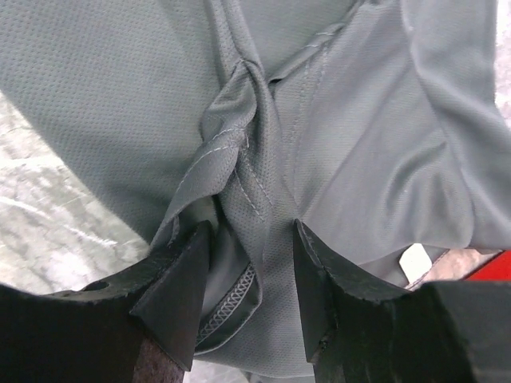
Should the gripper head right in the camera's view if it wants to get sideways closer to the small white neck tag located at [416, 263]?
Yes
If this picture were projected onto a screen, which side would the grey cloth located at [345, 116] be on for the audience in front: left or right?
Right
